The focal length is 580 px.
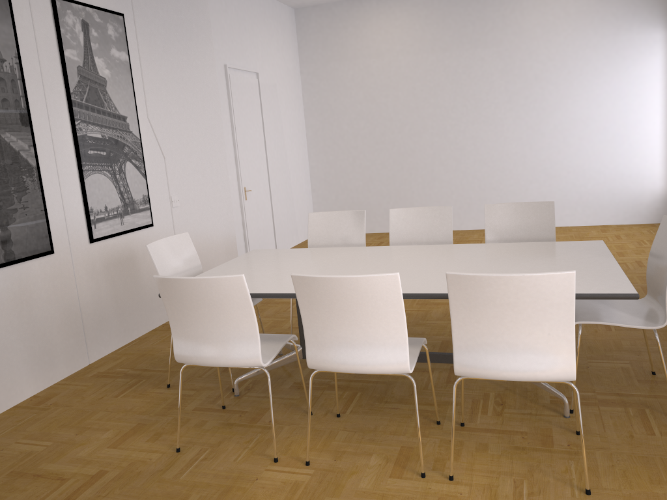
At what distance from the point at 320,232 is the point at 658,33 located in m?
5.71

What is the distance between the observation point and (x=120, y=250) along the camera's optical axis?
15.3 ft

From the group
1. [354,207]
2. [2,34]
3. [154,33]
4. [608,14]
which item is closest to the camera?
[2,34]

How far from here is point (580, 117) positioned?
7.84m

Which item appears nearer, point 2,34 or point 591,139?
point 2,34

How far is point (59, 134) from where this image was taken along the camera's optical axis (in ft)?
13.4

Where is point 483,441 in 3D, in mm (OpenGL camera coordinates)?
(716, -973, -2755)

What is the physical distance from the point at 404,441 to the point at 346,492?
474mm

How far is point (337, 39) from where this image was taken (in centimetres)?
867

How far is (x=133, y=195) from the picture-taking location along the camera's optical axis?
4.79 metres

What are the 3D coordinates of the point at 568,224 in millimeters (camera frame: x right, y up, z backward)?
(3310, 183, -8140)

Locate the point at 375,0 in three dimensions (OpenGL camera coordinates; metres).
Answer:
(0.61, 3.45, -8.39)

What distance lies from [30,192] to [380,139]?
18.9 feet

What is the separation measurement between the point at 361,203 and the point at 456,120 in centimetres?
189

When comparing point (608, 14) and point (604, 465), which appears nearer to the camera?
point (604, 465)

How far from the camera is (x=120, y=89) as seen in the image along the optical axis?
15.4 ft

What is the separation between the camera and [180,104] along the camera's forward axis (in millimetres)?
5528

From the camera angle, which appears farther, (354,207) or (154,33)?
(354,207)

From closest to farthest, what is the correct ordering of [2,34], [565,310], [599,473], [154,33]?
[565,310], [599,473], [2,34], [154,33]

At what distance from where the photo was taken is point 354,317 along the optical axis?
2463 mm

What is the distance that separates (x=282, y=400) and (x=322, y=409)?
290 mm

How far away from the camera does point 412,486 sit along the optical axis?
8.06ft

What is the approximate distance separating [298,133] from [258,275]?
567cm
